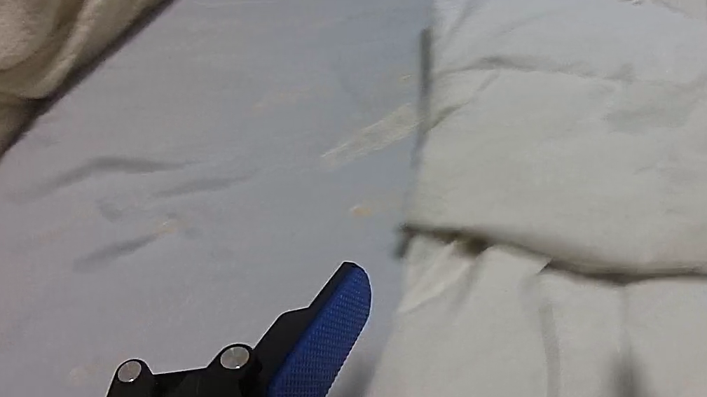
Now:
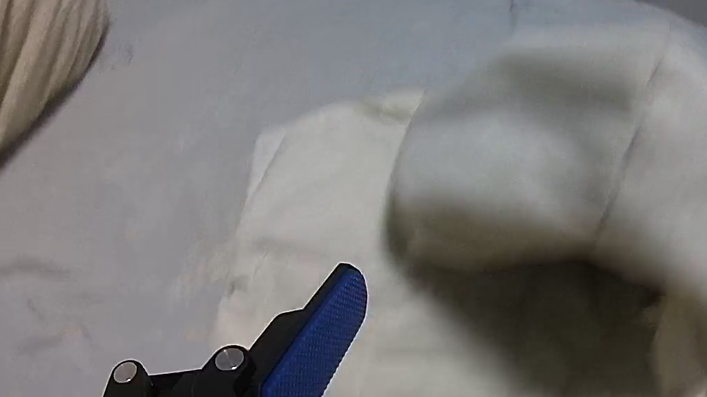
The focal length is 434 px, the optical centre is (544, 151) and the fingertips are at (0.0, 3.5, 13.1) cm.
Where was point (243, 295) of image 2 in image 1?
[466, 118]
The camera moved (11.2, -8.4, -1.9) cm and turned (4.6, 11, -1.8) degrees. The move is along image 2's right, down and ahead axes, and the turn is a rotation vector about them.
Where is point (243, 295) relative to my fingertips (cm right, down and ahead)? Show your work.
Match in image 1: (466, 118)
Lens distortion: too large to triangulate
Depth by eye ≈ 22.2 cm
Right of the camera ≈ -19.7 cm
Down from the camera ≈ 9.4 cm
From the fingertips = (right, down, depth) − fingertips = (-19.7, 9.4, 22.2) − (0.0, 3.5, 13.1) = (-19.7, 5.9, 9.1) cm
Would the fingertips close on that exact spot? no
